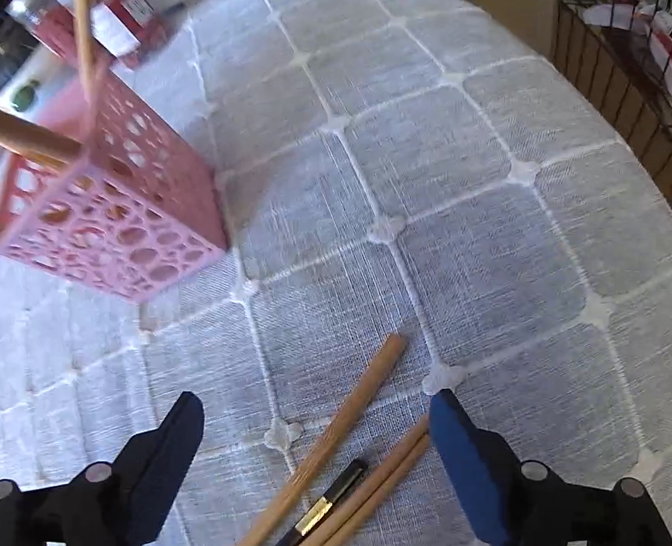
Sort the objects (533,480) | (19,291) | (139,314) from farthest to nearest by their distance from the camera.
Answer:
(19,291), (139,314), (533,480)

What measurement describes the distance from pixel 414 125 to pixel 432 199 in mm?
46

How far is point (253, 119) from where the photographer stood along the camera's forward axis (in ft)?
0.70

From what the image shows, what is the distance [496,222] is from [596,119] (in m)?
0.09

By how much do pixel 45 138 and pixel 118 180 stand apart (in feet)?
0.12

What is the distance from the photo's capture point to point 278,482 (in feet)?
0.47

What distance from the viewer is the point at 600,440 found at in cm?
11.1

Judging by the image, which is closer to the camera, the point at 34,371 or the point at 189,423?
the point at 189,423

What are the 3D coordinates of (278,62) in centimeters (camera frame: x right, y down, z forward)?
(-3.8, -14.7, 22.6)

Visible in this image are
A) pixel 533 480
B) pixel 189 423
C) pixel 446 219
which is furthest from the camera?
pixel 446 219

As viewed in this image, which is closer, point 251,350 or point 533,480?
point 533,480

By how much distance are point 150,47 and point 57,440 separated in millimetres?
348

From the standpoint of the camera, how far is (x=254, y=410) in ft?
0.52

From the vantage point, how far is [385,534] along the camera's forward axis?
0.12 metres

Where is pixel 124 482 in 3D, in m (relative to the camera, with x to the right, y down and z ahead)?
(-0.046, 0.045, 0.062)

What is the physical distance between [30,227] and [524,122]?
0.23 meters

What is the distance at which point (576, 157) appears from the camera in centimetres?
15.0

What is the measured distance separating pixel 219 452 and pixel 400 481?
0.283ft

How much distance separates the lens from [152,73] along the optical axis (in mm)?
273

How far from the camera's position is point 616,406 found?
0.11 metres

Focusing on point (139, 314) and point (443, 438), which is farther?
point (139, 314)

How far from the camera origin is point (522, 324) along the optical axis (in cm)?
13.7

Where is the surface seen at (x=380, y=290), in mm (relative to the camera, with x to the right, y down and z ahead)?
(19, 7, 160)
